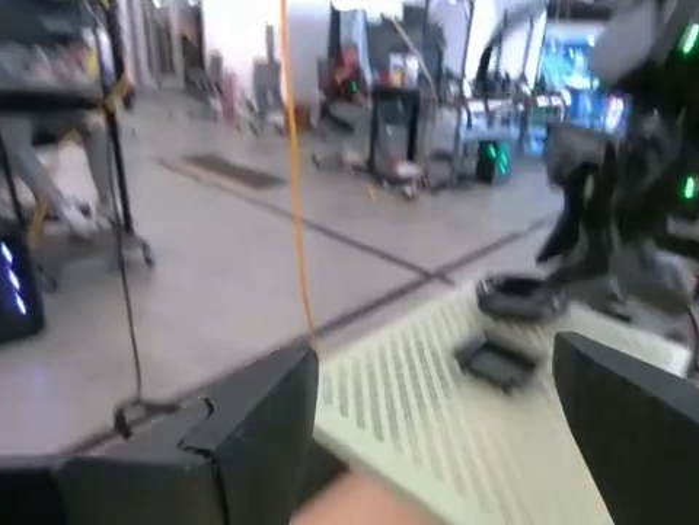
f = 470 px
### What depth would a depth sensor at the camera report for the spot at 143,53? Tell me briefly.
Somewhere near 5.78 m.

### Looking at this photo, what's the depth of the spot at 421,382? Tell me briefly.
Depth: 0.36 m.

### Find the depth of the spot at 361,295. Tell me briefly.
Roughly 2.61 m from the viewpoint.

